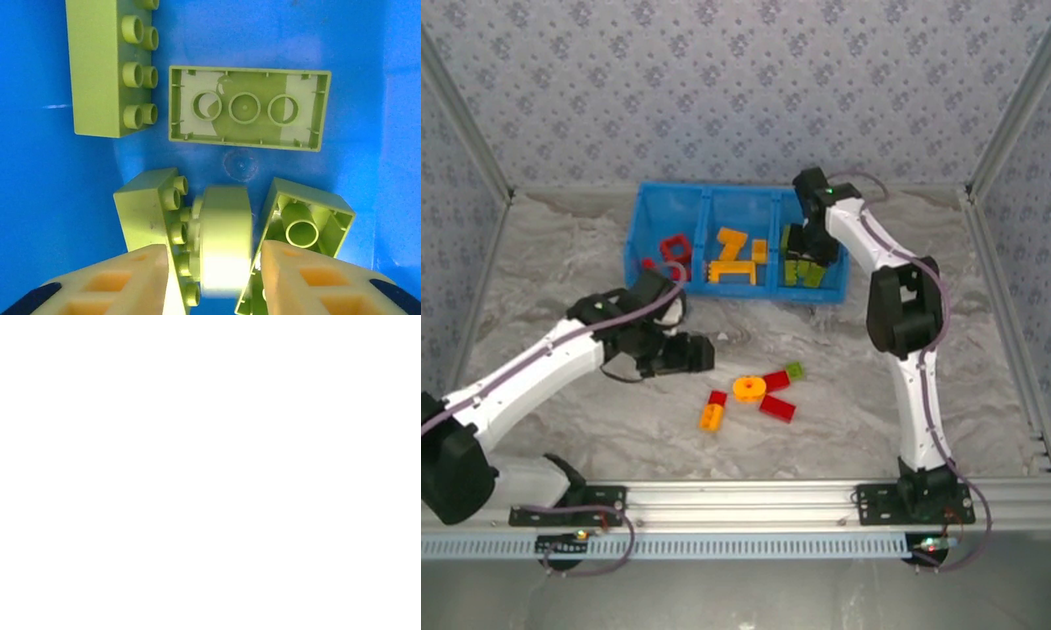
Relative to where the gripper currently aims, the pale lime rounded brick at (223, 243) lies 0.4 centimetres right and 0.3 centimetres up.
